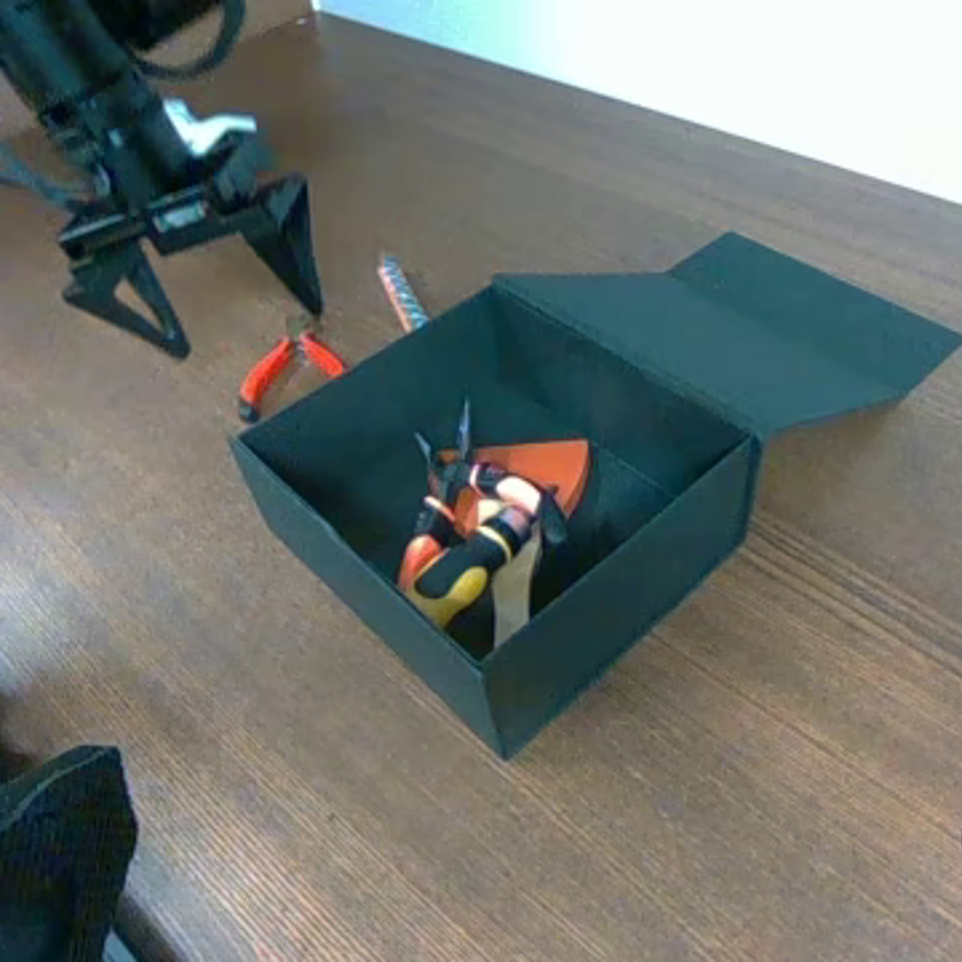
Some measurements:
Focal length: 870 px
Do you need to move left to be aligned with the box at pixel (x=677, y=362)? Yes or no?
No
Say the depth of the box at pixel (x=677, y=362). (Unit: meters) No need to be exact.
About 0.48 metres
